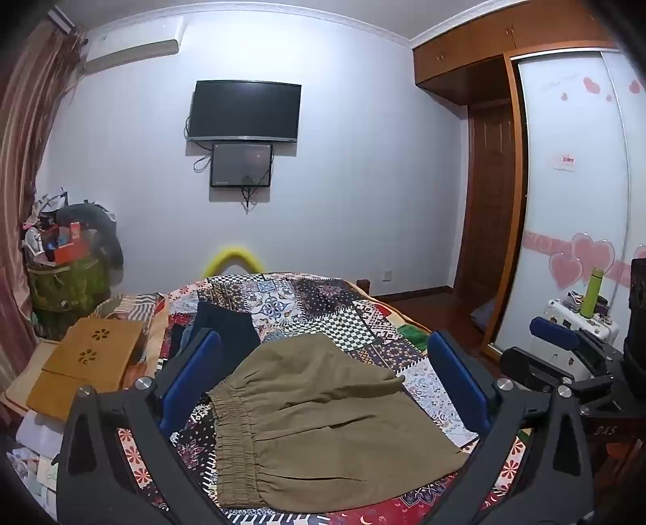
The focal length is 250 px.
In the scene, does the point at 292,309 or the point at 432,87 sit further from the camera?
the point at 432,87

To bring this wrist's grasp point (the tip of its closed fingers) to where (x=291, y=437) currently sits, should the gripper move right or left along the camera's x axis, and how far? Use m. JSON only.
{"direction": "left", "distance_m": 0.044}

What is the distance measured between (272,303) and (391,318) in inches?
16.99

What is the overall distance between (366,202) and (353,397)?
166.2cm

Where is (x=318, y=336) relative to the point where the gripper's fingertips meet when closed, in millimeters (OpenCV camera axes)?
(-17, 174, 529)

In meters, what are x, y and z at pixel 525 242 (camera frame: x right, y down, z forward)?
(1.182, -0.104, 1.101)

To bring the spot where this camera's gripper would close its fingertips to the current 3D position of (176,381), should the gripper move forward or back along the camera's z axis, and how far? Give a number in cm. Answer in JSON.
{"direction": "back", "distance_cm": 5.7}

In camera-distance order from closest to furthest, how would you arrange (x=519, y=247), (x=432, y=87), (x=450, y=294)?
1. (x=519, y=247)
2. (x=432, y=87)
3. (x=450, y=294)

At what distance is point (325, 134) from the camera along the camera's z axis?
1644 millimetres

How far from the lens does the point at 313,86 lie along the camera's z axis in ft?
4.92

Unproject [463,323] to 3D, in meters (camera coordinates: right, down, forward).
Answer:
(1.186, 0.543, 1.829)

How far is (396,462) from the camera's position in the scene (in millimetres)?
248

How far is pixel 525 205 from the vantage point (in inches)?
42.43

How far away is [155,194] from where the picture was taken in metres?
1.34

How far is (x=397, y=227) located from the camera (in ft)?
6.82

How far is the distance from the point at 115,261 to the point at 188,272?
58.0 centimetres

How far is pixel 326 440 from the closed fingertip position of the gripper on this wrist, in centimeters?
25.0

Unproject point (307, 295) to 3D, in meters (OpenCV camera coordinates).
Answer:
(-0.063, 0.135, 0.935)

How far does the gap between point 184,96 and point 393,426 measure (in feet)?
6.45

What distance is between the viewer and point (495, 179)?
1806mm

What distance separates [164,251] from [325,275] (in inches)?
48.49

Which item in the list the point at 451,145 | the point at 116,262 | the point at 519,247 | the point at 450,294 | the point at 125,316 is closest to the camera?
the point at 125,316

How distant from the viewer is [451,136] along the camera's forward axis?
6.710ft

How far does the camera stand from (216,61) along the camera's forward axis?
47.49 inches

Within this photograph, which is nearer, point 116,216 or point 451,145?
point 116,216

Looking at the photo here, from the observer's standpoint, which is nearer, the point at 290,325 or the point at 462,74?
the point at 290,325

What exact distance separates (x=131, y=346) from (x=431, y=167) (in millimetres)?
2462
